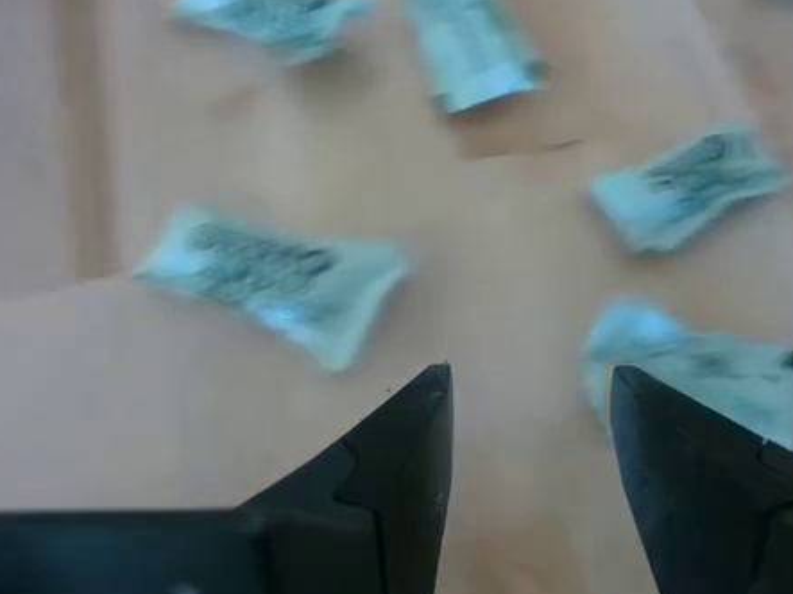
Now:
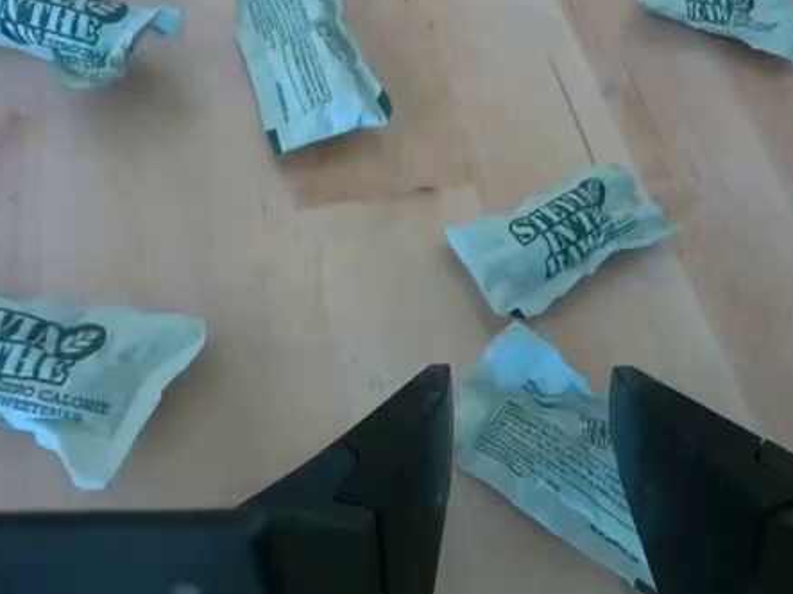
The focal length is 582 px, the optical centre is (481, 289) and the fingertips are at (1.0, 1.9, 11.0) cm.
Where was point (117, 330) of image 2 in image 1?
[337, 255]
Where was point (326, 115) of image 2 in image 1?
[484, 81]
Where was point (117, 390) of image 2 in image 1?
[343, 300]
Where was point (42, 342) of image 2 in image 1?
[286, 263]
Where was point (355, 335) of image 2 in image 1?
[515, 265]
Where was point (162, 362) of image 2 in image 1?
[372, 281]
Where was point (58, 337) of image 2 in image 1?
[297, 259]
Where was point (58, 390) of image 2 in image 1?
[302, 299]
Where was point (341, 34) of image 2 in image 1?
[493, 11]
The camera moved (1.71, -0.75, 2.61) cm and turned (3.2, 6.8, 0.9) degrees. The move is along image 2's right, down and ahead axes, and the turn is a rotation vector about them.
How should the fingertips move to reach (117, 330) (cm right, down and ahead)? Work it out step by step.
Match in image 1: (337, 255)
Lens distortion: small
With the camera's turn undone = (337, 255) rotated by (-3.2, -6.8, -0.9) degrees = (261, 290)
Disparity in x = 261 - 117 = 144 px
Pixels from centre = 261 - 481 = -220 px
Depth = (focal length * move right - pixels from centre * move ahead) / disparity = (582 * 1.71 - (-220) * 2.61) / 144 = (995.22 - (-574.2)) / 144 = 1569.42 / 144 = 10.9 cm
Right of the camera = (x - centre x) * depth / focal length = (117 - 481) * 10.9 / 582 = -6.8 cm
Down from the camera = (y - centre y) * depth / focal length = (330 - 289) * 10.9 / 582 = 0.8 cm
Offset = (right, down, depth) - fingertips = (-6.8, 0.8, 10.9) - (1.0, 1.9, 11.0) = (-7.8, -1.1, -0.1) cm
Between the fingers? no
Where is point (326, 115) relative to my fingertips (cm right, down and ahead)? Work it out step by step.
Match in image 1: (484, 81)
Lens distortion: small
With the camera's turn undone = (484, 81) rotated by (-3.2, -6.8, -0.9) degrees = (412, 116)
Disparity in x = 412 - 326 = 86 px
Pixels from centre = 412 - 481 = -69 px
Depth = (focal length * move right - pixels from centre * move ahead) / disparity = (582 * 1.71 - (-69) * 2.61) / 86 = (995.22 - (-180.09)) / 86 = 1175.31 / 86 = 13.7 cm
Right of the camera = (x - centre x) * depth / focal length = (326 - 481) * 13.7 / 582 = -3.6 cm
Down from the camera = (y - centre y) * depth / focal length = (115 - 289) * 13.7 / 582 = -4.1 cm
Offset = (right, down, depth) - fingertips = (-3.6, -4.1, 13.7) - (1.0, 1.9, 11.0) = (-4.6, -6.0, 2.7) cm
Between the fingers? no
